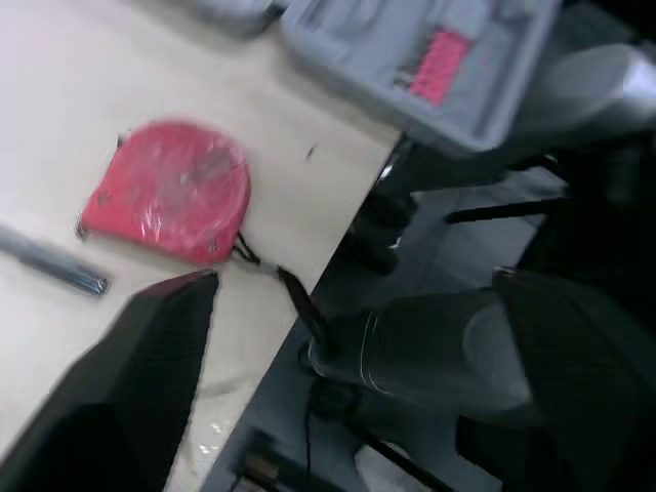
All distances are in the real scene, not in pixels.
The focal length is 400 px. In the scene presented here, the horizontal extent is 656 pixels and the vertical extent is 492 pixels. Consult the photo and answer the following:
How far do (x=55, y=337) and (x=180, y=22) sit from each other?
15.4cm

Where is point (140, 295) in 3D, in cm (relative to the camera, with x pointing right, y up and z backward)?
(-3.8, -1.0, -8.2)

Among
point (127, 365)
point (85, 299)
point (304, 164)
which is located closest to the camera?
point (127, 365)

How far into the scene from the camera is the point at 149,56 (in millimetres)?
189

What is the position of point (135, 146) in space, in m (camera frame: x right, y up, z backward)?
(-0.085, 0.044, -0.178)

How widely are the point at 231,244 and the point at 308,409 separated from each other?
78.2cm

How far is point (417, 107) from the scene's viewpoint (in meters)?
0.187

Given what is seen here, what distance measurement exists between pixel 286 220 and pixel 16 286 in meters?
0.112

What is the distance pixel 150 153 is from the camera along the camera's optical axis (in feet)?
0.584

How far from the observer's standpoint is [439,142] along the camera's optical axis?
197 millimetres

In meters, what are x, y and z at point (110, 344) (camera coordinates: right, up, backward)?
(-0.036, -0.016, -0.066)

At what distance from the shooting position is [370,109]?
0.196 meters

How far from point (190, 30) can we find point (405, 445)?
0.892m

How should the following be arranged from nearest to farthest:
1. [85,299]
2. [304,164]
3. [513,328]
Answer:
[513,328]
[85,299]
[304,164]

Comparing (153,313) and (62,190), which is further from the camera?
(62,190)

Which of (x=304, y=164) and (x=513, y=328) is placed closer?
(x=513, y=328)

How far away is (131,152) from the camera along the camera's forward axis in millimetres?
177

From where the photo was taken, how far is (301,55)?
19.5 cm

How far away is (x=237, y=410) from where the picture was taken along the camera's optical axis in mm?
162

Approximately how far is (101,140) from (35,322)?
0.082 metres

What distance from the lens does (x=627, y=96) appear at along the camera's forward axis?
31.7 centimetres

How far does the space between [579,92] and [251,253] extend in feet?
1.105

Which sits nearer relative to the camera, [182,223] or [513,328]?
[513,328]
